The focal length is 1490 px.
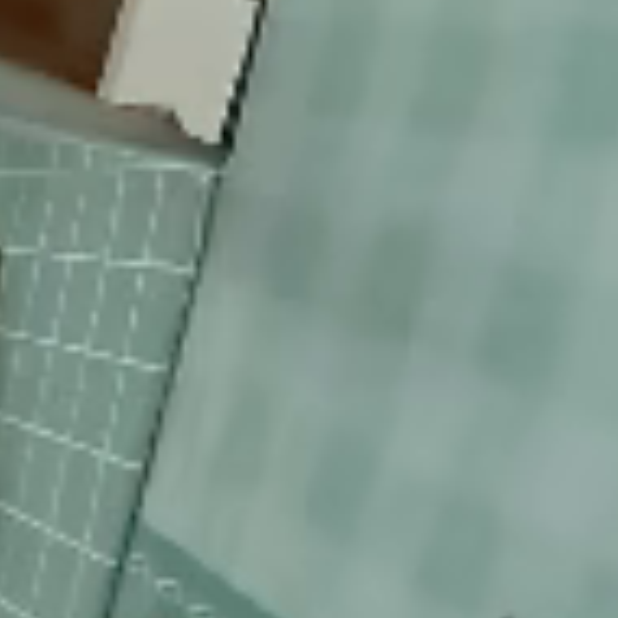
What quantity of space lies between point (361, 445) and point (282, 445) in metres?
0.06

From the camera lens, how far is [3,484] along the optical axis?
835mm

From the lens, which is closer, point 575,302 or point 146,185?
point 575,302

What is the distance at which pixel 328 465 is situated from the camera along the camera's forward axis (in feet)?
1.85

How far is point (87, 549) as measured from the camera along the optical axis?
2.395 ft

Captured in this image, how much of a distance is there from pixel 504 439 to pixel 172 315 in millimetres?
254

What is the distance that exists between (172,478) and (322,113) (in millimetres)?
180

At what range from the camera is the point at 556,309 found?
46.6cm

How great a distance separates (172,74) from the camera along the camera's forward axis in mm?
728

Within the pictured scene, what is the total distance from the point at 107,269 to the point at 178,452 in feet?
0.43

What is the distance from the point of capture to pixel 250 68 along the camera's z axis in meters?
0.67

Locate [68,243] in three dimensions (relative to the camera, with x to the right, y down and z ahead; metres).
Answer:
(-0.130, -0.035, 0.811)

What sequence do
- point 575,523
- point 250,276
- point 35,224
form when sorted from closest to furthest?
1. point 575,523
2. point 250,276
3. point 35,224

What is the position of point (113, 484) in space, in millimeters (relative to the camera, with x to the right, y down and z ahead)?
(-94, 85, 717)

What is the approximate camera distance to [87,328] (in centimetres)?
77.2

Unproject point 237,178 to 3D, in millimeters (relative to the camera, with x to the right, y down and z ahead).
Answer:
(-32, -57, 661)

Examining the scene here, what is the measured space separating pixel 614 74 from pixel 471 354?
0.338 ft

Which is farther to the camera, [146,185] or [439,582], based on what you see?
[146,185]

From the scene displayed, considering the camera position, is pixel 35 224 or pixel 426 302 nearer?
pixel 426 302

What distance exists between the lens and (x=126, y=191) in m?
0.76

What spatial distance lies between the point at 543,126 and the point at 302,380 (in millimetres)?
156

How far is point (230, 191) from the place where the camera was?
0.66 meters

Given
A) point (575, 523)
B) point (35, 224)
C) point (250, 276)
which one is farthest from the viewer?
point (35, 224)
